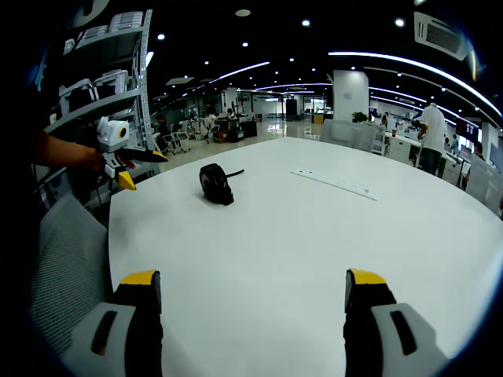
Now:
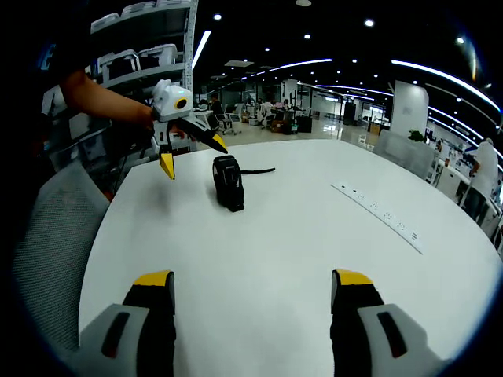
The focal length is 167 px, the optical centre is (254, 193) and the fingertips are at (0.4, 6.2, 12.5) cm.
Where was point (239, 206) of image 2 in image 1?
[231, 200]
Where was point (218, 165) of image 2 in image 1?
[207, 172]
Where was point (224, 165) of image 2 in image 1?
[212, 171]
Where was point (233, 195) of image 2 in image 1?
[224, 192]
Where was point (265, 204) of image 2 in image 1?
[248, 196]
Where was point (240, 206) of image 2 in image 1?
[231, 200]
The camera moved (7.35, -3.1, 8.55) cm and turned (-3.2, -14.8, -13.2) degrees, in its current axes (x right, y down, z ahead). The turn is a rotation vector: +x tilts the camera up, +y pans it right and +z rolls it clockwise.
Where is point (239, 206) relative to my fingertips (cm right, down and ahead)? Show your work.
In image 1: (231, 200)
Lens distortion: small
Without the rotation = (231, 200) rotated by (3.2, 14.8, 13.2) degrees = (274, 190)
Disparity in x = 274 − 239 = 35 px
Pixels from centre = 274 − 254 = 20 px
Depth = (focal length × move right − pixels from centre × move ahead) / disparity = (167 × 7.35 − 20 × 8.55) / 35 = (1227.45 − 171) / 35 = 1056.45 / 35 = 30.2 cm
Right of the camera ≈ -2.8 cm
Down from the camera ≈ 2.2 cm
Offset = (right, down, depth) − fingertips = (-2.8, 2.2, 30.2) − (0.4, 6.2, 12.5) = (-3.2, -4.0, 17.7) cm
Between the fingers? no
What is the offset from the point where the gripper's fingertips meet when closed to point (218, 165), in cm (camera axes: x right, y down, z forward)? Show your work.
In image 1: (207, 172)
Lens distortion: small
Without the rotation = (207, 172) rotated by (3.2, 14.8, 13.2) degrees = (258, 158)
Disparity in x = 258 − 218 = 40 px
Pixels from centre = 258 − 254 = 4 px
Depth = (focal length × move right − pixels from centre × move ahead) / disparity = (167 × 7.35 − 4 × 8.55) / 40 = (1227.45 − 34.2) / 40 = 1193.25 / 40 = 29.8 cm
Right of the camera ≈ -6.7 cm
Down from the camera ≈ -5.3 cm
Offset = (right, down, depth) − fingertips = (-6.7, -5.3, 29.8) − (0.4, 6.2, 12.5) = (-7.1, -11.5, 17.3) cm
Between the fingers? no
